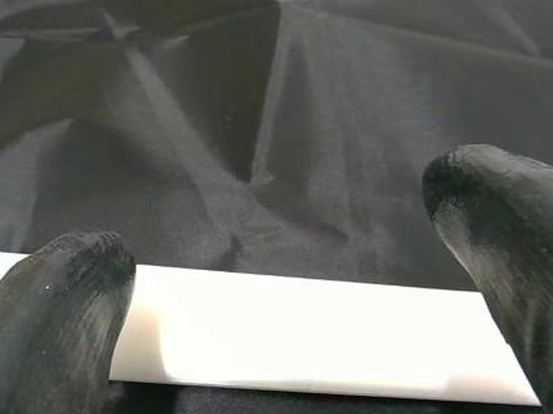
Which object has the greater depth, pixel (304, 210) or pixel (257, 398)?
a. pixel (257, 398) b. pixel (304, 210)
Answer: b
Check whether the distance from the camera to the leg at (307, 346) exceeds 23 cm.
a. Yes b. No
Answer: b
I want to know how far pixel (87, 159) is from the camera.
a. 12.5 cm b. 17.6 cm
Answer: b
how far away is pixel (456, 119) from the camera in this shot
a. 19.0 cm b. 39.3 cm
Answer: a
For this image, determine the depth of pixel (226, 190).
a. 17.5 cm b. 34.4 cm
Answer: a
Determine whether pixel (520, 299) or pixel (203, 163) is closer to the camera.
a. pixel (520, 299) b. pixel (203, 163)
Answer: a
